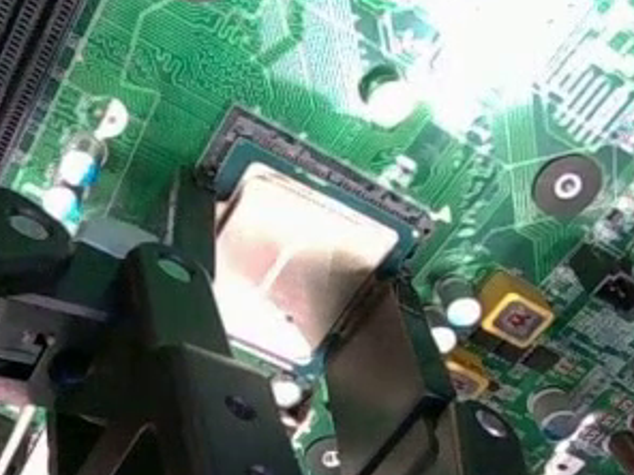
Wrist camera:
point (22, 75) distance from lens:
13.6 cm
point (493, 1) z distance from camera:
14.2 cm
point (300, 176) to point (148, 95) dist:
2.9 cm
camera-to-point (215, 341) distance:
10.1 cm
sensor-to-point (300, 176) distance:
14.8 cm
closest between point (425, 277) and point (185, 249):
Point (185, 249)
direct distance point (22, 75)–point (185, 249):
4.1 cm
